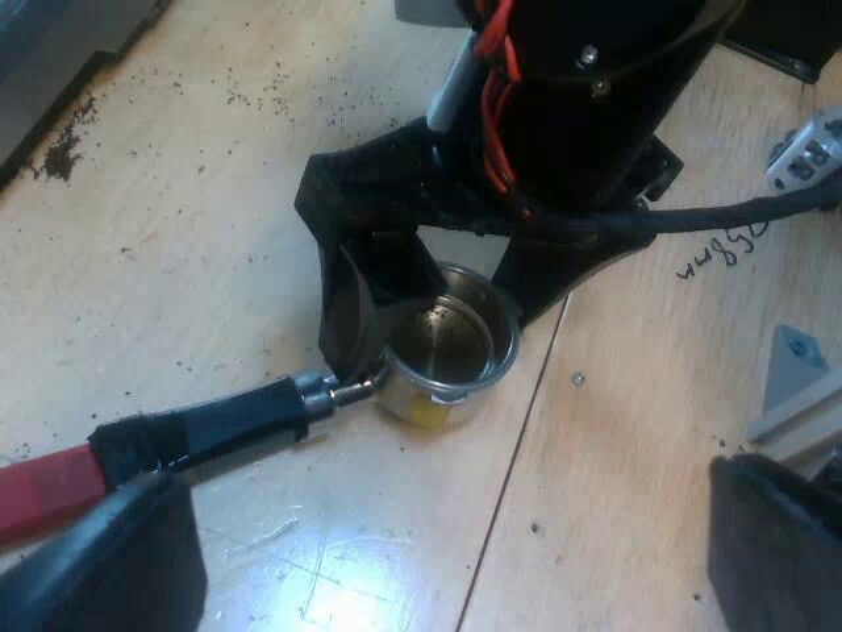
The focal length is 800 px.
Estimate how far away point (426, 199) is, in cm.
23.2
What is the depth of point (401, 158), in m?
0.231
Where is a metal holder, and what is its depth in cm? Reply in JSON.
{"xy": [447, 345], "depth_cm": 32.4}
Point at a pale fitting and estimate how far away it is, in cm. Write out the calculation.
Position in the image: (809, 152)
Endpoints: (799, 128), (819, 184)
Size in pixels = √((819 - 799)² + (184 - 128)²) = 59 px
Real size ≈ 3.0 cm
Distance = focal length × real size / size in pixels = 800 × 3.0 / 59 = 40.7 cm
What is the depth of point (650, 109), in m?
0.210
